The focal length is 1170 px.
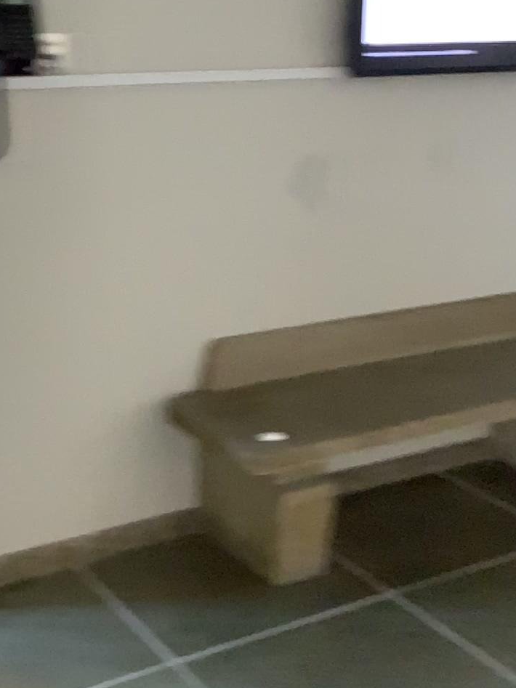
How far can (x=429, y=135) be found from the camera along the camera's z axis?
3889 mm

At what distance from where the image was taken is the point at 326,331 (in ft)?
12.5

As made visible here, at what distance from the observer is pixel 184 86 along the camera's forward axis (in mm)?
3324

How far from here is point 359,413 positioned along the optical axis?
11.4 ft

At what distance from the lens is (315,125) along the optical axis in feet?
11.9

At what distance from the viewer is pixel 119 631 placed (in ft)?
10.1

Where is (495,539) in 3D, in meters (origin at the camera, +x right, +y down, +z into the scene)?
(0.72, 0.59, 3.64)

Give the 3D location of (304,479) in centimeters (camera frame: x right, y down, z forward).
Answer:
(13, 37, 328)

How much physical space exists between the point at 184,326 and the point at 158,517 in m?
0.59

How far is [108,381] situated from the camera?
11.3 ft

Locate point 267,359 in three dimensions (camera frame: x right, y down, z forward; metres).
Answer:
(0.03, 0.05, 3.67)

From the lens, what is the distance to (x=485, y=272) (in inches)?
164

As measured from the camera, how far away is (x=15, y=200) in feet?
10.3
